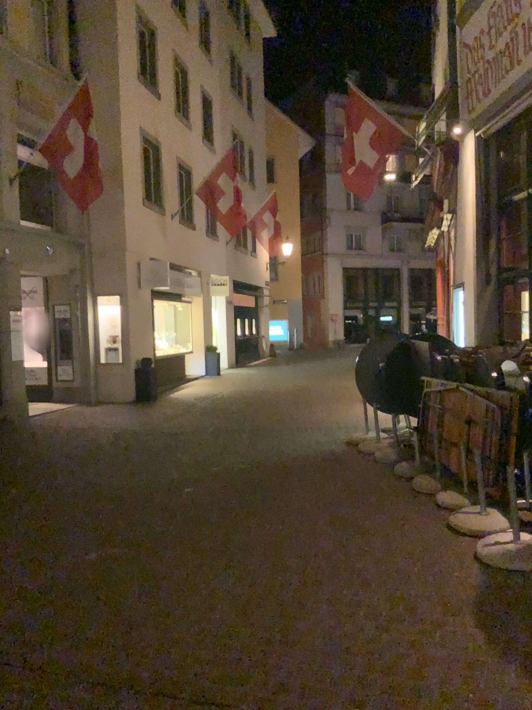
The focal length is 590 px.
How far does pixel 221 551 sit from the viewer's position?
4.01 m

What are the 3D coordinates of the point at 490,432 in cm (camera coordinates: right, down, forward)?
(168, 64, 441)

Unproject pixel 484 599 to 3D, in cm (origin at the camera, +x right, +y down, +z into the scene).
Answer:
(113, 129, 304)

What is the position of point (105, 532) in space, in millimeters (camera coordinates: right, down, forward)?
(-1236, 1434, 4586)

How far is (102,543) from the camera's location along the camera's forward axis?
437 centimetres

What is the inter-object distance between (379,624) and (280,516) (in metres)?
1.80

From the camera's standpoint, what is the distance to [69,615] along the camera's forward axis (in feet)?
10.9

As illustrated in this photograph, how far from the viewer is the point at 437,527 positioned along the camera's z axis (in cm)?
409

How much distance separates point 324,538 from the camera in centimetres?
409

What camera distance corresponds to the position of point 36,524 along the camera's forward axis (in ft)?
16.2

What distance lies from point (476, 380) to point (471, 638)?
2418 mm

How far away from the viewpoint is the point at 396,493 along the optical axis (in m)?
4.89

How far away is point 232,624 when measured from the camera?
3.04m

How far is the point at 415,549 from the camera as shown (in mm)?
3750

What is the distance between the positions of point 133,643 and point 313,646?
91cm
